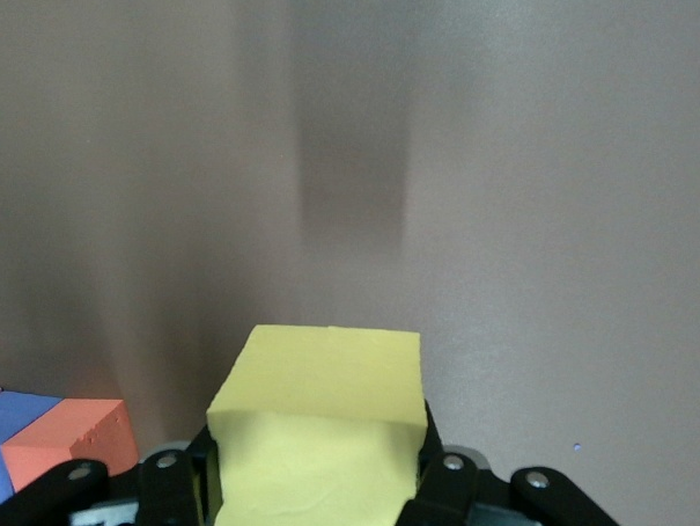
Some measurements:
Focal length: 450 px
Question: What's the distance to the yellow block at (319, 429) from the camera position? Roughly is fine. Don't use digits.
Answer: twelve centimetres

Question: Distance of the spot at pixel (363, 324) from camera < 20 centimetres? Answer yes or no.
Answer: no

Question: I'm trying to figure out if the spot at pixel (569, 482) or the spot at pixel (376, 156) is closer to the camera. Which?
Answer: the spot at pixel (569, 482)

